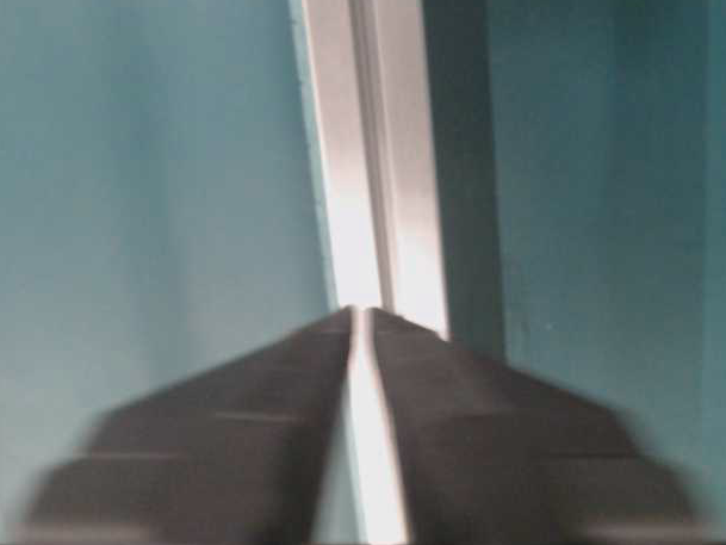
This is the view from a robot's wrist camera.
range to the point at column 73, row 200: 268 mm.
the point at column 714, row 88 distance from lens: 242 mm.
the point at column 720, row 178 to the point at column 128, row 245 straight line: 199 mm.
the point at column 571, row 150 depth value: 252 mm.
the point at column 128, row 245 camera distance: 273 mm.
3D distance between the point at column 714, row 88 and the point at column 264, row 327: 168 mm.
